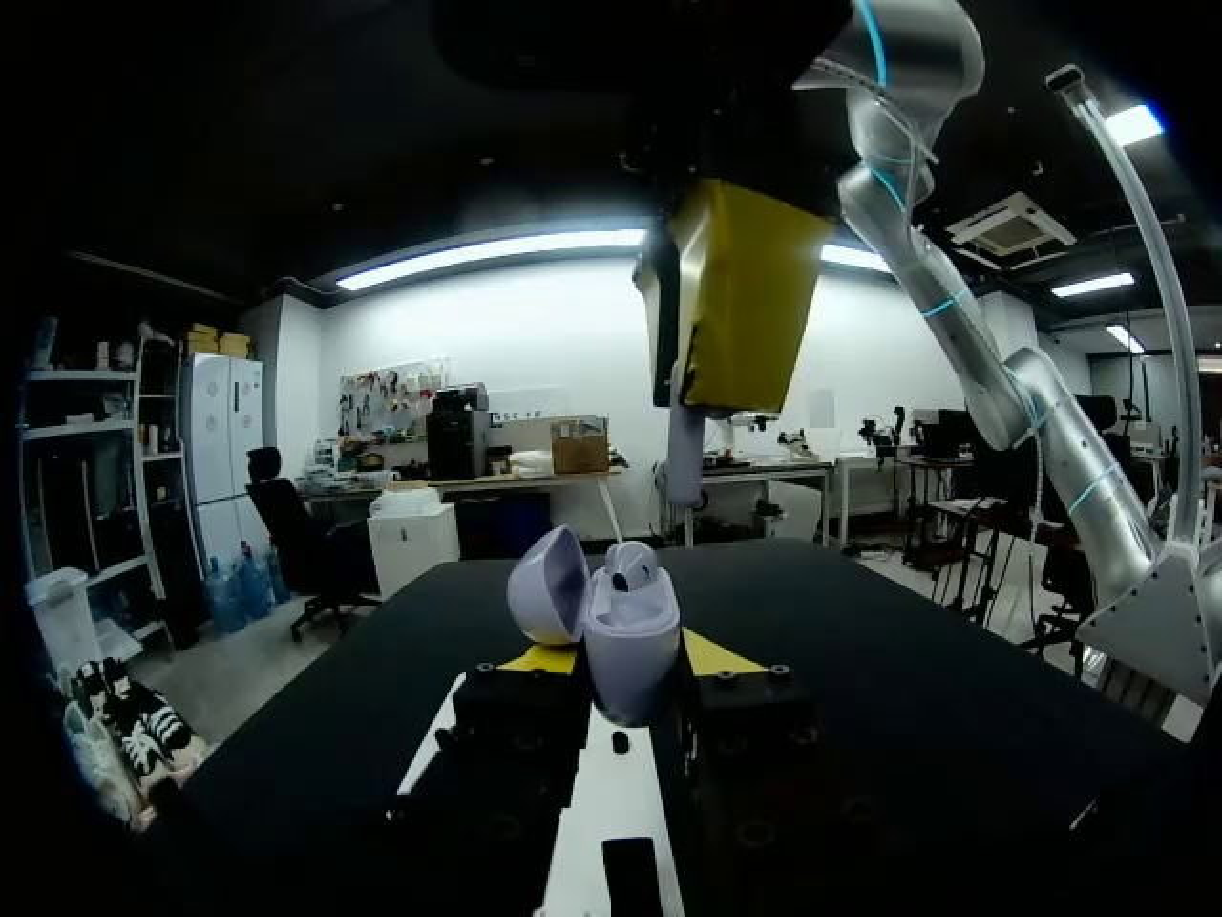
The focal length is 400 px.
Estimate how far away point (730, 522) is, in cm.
322.3
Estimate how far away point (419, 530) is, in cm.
191.3
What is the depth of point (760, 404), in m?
0.067
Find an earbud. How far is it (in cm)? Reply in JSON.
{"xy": [631, 562], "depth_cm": 10.8}
